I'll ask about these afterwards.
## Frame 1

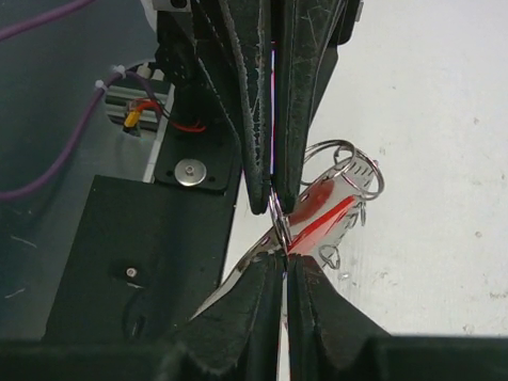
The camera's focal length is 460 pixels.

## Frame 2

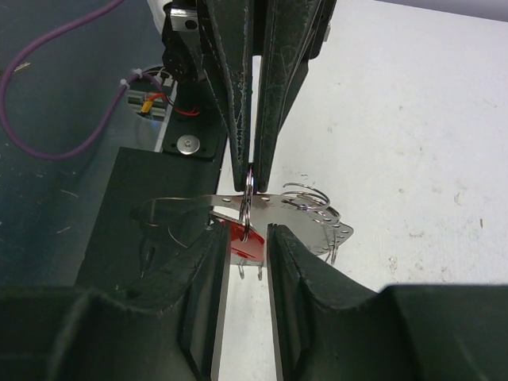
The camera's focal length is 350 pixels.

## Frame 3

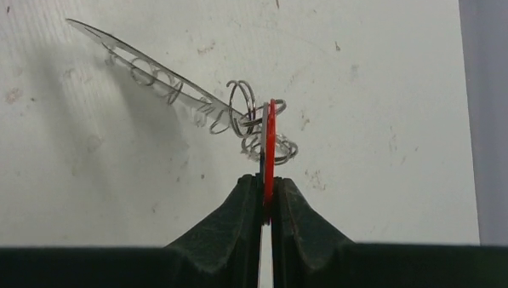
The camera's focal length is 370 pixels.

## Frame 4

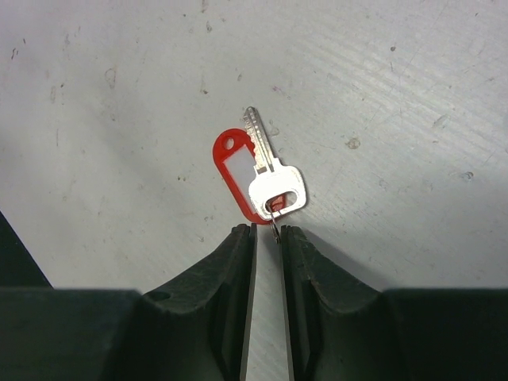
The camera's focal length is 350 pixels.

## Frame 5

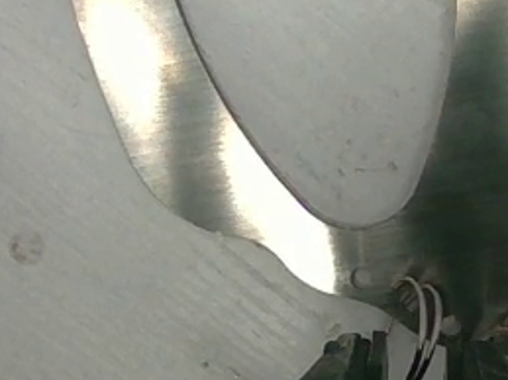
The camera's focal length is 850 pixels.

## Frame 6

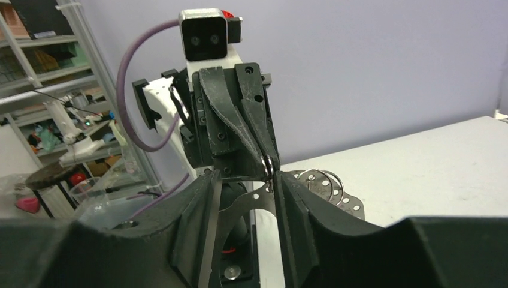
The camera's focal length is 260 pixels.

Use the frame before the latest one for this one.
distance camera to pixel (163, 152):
7 inches
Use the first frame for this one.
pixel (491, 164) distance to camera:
19 inches
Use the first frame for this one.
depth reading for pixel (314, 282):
4 inches
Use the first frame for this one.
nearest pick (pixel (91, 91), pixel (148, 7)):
pixel (148, 7)
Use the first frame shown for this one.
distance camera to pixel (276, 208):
6 inches
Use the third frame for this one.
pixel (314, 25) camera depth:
15 inches
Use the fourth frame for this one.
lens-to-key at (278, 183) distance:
6 inches
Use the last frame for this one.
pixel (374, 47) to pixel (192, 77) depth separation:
18 inches
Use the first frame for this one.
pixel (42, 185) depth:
18 inches
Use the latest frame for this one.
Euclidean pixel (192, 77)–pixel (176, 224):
7 inches
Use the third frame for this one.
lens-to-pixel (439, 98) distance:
21 inches
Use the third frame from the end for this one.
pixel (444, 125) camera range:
5 inches
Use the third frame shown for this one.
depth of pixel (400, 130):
19 inches
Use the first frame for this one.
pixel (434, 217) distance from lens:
17 inches
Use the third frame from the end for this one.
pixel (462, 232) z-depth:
5 inches
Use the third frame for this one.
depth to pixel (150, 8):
12 inches
